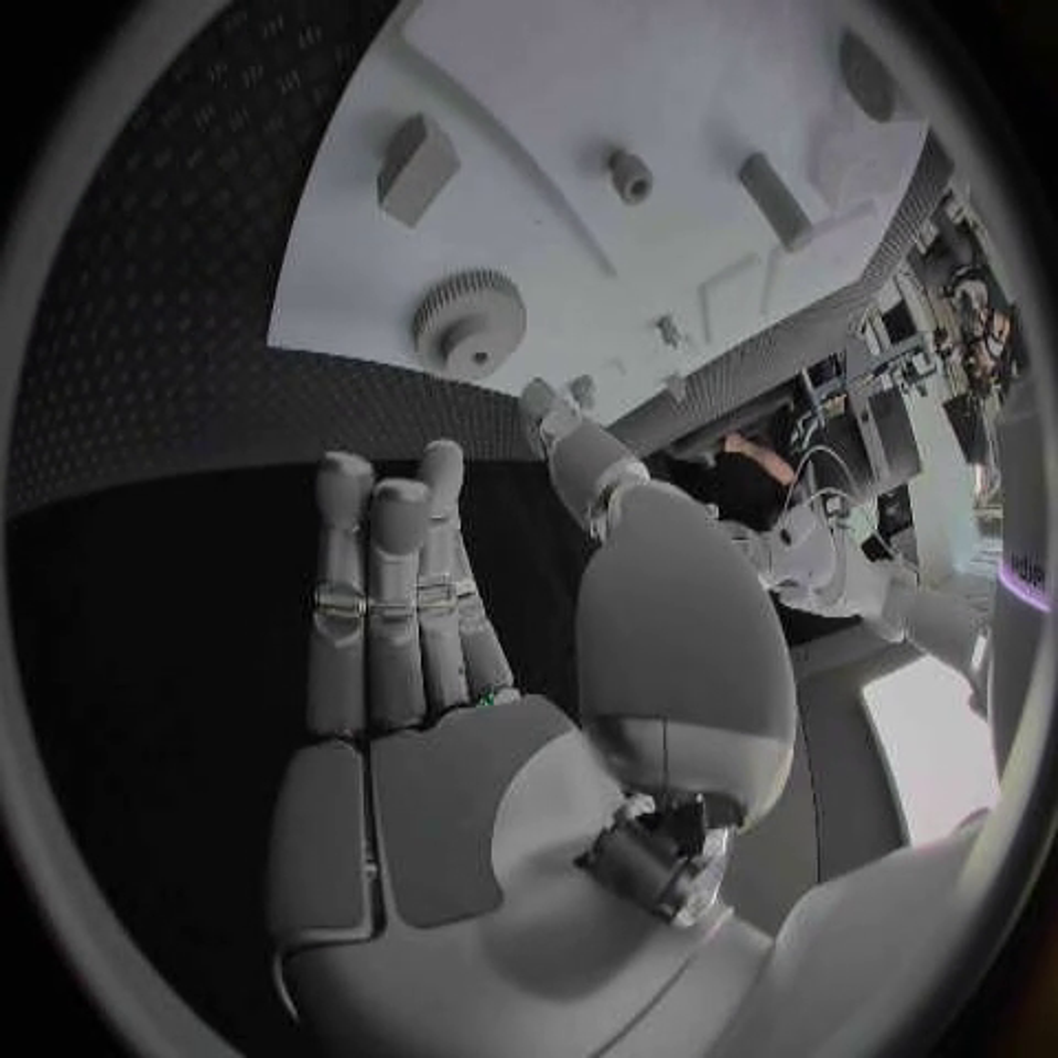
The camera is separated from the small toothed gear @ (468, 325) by 12.6 centimeters.
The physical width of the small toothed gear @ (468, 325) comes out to 5.4 centimeters.
